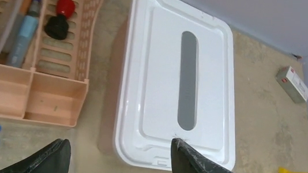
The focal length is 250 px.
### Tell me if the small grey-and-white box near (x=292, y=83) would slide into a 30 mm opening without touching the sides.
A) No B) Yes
A)

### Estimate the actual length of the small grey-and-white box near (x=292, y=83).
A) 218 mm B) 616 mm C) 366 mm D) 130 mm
D)

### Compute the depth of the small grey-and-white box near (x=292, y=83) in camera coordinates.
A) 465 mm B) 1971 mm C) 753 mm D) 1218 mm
C)

